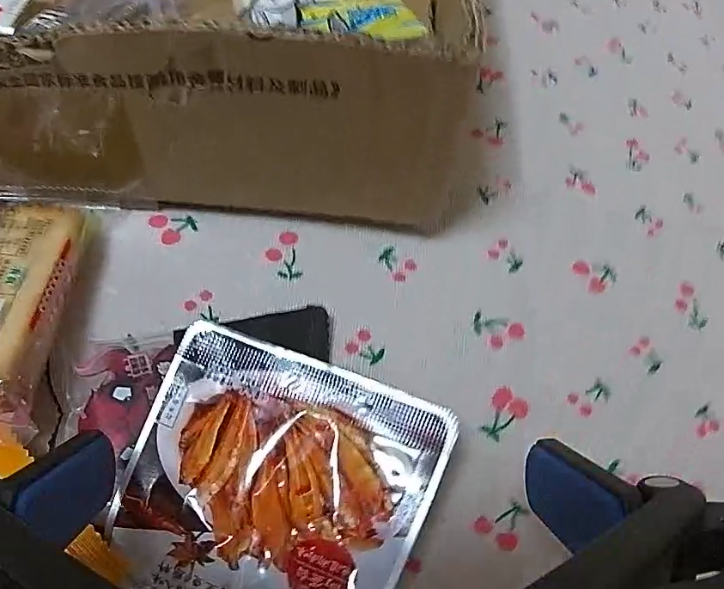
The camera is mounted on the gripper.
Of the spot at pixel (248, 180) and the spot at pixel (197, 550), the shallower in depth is the spot at pixel (197, 550).
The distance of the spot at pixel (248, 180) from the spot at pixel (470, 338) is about 87 millimetres.
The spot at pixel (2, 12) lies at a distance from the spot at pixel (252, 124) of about 149 millimetres.
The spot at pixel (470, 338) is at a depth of 205 millimetres.
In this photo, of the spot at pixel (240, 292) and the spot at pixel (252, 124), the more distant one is the spot at pixel (240, 292).
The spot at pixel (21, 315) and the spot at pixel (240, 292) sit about 71 millimetres from each other.
